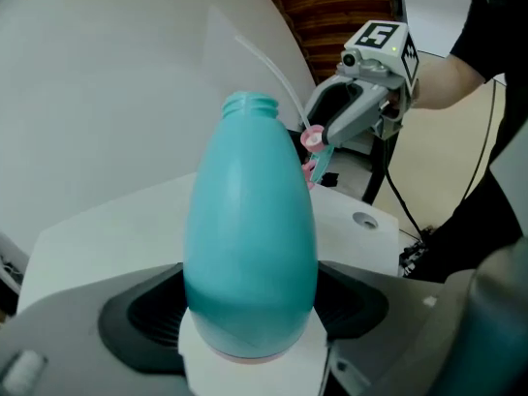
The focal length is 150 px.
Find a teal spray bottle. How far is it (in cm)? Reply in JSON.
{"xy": [249, 240], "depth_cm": 5.3}
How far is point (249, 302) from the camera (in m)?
0.05
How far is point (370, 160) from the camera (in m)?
2.89
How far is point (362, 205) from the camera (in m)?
0.34
